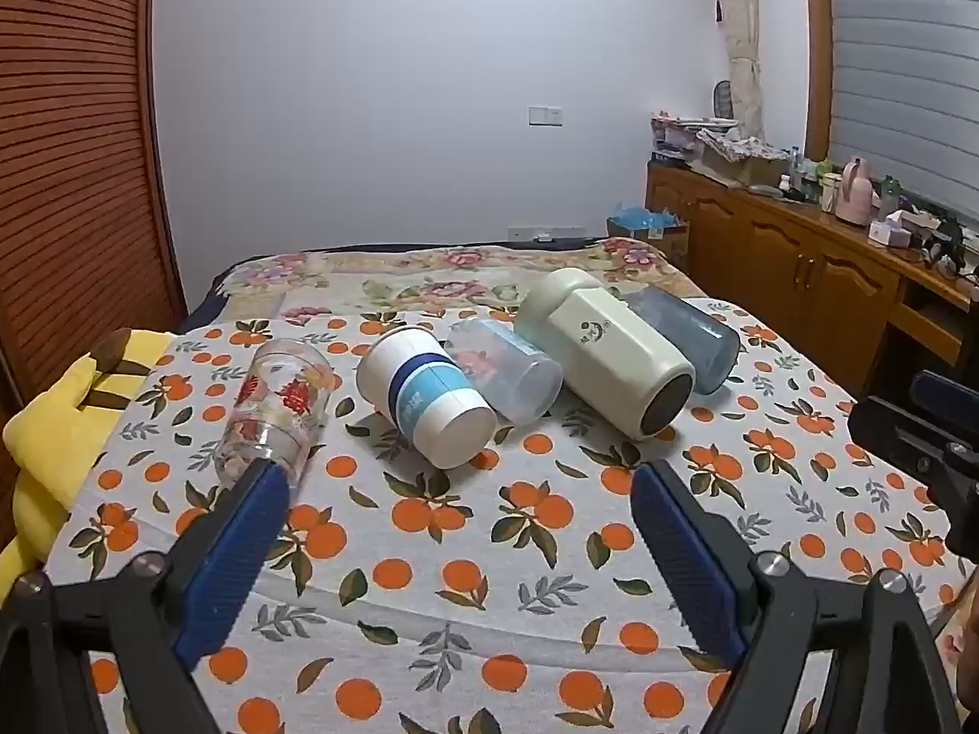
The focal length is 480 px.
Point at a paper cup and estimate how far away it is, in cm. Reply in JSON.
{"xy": [407, 374], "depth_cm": 30.4}
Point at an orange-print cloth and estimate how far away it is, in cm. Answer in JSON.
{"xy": [467, 636], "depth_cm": 19.7}
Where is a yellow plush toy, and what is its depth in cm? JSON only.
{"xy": [76, 409], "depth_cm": 42.8}
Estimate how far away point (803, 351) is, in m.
1.351
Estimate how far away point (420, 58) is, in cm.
187.7
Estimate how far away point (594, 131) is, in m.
2.167
